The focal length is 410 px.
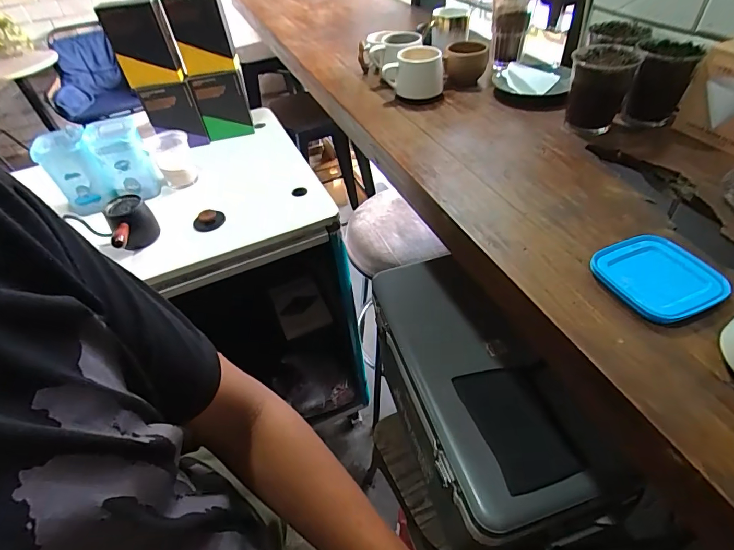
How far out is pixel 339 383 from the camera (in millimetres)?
1297

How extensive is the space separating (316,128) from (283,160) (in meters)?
0.545

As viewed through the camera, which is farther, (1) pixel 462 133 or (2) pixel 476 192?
(1) pixel 462 133

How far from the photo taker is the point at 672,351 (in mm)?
357

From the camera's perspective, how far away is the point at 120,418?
0.205m

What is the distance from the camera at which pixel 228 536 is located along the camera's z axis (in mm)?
314

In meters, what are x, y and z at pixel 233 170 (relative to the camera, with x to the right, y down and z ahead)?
(-0.336, -0.263, 1.027)

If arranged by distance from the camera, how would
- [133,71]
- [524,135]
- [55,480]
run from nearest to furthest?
[55,480] < [524,135] < [133,71]

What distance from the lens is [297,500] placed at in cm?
34.6

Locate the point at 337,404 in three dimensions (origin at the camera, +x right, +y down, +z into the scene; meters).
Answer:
(-0.099, 0.433, 1.366)

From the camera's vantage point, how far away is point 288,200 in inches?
40.27

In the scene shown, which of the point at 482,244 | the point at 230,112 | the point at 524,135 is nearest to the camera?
the point at 482,244

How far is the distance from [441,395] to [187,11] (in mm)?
938

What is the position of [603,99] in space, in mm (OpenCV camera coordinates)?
(349, -259, 601)

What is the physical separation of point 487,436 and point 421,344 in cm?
18.1

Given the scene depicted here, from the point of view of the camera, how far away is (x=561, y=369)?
629 millimetres

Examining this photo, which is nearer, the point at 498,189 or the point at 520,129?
the point at 498,189

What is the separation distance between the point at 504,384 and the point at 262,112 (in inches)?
38.46

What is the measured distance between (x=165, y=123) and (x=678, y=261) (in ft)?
3.541

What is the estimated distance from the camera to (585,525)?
0.579 metres

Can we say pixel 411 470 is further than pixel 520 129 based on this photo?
Yes

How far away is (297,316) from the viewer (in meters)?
1.329

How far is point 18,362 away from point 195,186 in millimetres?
923
